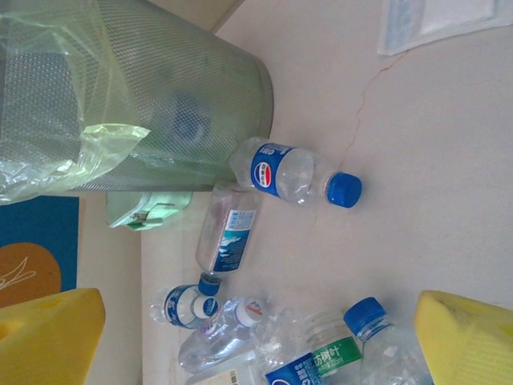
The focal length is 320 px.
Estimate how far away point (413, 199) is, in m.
0.262
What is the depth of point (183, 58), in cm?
32.9
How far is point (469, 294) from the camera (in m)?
0.225
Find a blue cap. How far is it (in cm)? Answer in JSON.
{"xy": [345, 186], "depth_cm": 27.2}
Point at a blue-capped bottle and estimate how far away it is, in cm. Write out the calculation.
Position in the image: (301, 176)
Edges: (287, 200), (304, 149)
Apparent span = √((304 − 287)² + (200 − 149)²) = 54 px
Real span ≈ 5.3 cm
Depth = focal length × real span / apparent span = 320 × 5.3 / 54 = 31.4 cm
